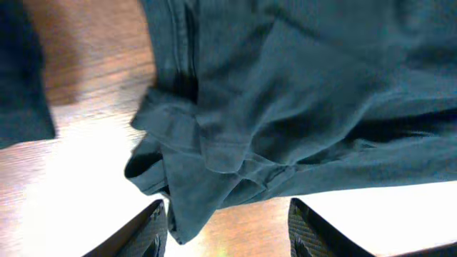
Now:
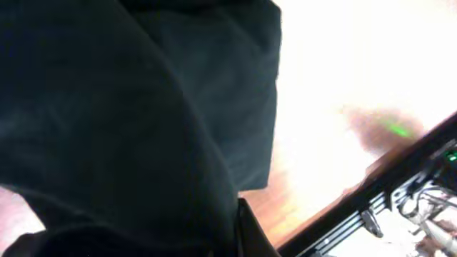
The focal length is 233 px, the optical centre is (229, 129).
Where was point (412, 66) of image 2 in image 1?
out of view
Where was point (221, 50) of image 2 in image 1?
out of view
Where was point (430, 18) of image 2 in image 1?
out of view
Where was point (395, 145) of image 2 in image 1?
out of view
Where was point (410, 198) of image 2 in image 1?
out of view
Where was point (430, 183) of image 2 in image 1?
out of view
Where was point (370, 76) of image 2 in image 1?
out of view
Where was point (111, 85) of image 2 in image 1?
out of view
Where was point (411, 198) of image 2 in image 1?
out of view
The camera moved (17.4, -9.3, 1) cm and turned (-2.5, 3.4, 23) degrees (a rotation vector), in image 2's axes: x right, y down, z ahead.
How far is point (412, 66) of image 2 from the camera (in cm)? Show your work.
In image 1: out of view, so can't triangulate
Depth ≈ 25.9 cm
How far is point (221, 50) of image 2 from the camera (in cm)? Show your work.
In image 1: out of view, so can't triangulate
Depth ≈ 15.0 cm
